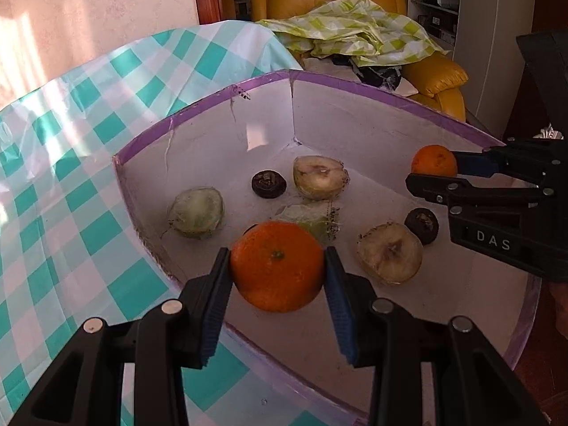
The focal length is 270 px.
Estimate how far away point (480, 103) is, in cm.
150.5
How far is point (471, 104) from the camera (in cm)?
161.6
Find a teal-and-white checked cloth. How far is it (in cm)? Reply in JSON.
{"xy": [52, 241], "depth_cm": 28.6}
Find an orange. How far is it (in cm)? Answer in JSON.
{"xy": [276, 261], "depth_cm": 10.2}
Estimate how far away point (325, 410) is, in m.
0.152
